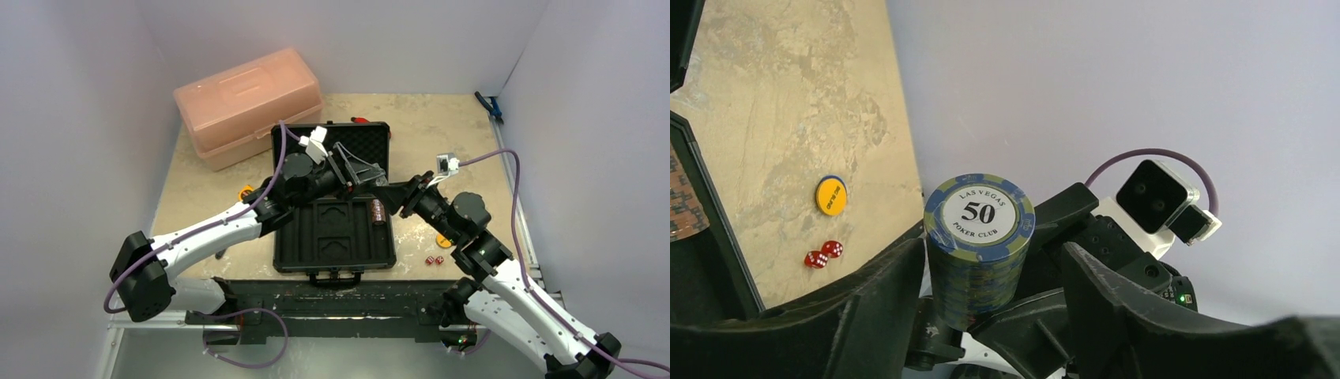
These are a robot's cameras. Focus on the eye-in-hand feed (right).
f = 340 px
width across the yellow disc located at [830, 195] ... 4.4 cm
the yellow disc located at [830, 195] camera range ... 43.7 cm
